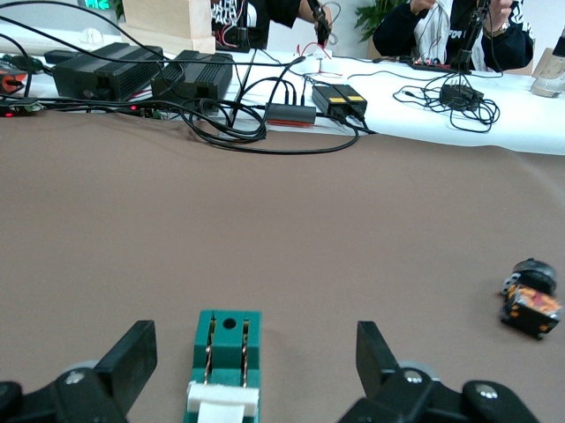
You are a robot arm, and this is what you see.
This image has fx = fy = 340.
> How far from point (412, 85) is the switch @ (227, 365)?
93.3 cm
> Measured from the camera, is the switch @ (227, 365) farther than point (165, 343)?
nope
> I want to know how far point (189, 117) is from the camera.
55.4 cm
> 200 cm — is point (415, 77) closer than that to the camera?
yep
